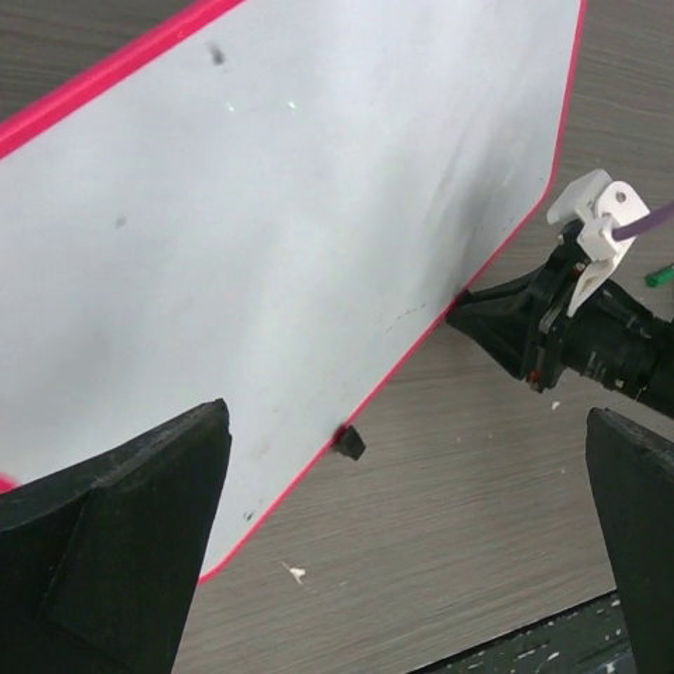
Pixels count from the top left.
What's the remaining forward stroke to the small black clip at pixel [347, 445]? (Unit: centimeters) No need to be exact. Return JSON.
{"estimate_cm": 14}
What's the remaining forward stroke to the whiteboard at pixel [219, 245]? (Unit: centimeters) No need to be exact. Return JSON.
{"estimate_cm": 9}
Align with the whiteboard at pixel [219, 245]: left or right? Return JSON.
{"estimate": "left"}
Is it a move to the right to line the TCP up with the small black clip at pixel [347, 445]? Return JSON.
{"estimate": false}
